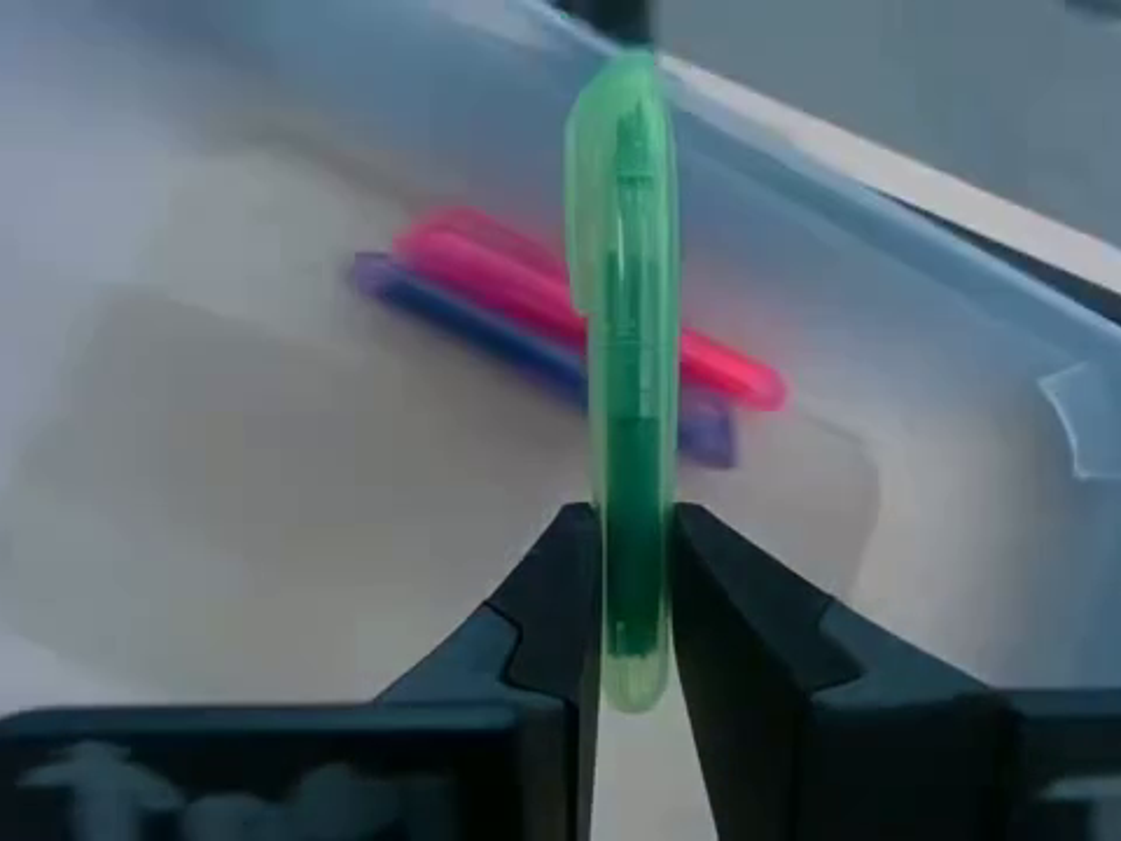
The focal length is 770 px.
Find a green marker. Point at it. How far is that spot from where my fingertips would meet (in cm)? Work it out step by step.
Where the fingertips would meet: at (649, 543), depth: about 10.9 cm
Green marker: at (617, 155), depth: about 10.2 cm
Forward = object depth - fingertip depth = 10.2 - 10.9 = -0.7 cm
Right of the fingertips: about -0.5 cm
Down from the fingertips: about -5.3 cm
Straight-line distance = sqrt(forward^2 + right^2 + down^2) = sqrt((-0.7)^2 + (-0.5)^2 + (-5.3)^2) = 5.4 cm
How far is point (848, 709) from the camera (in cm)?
5.7
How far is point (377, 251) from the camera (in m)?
0.157
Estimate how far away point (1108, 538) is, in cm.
16.9
